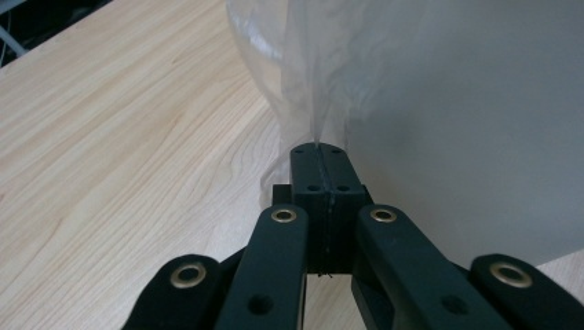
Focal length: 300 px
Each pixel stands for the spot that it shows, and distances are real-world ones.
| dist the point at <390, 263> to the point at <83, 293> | 19.1 centimetres |
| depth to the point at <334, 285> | 15.8 centimetres |
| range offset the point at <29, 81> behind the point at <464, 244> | 14.3 centimetres |
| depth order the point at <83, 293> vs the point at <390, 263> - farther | the point at <83, 293> |
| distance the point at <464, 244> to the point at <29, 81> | 41.3 centimetres |
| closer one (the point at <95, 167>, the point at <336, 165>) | the point at <336, 165> |
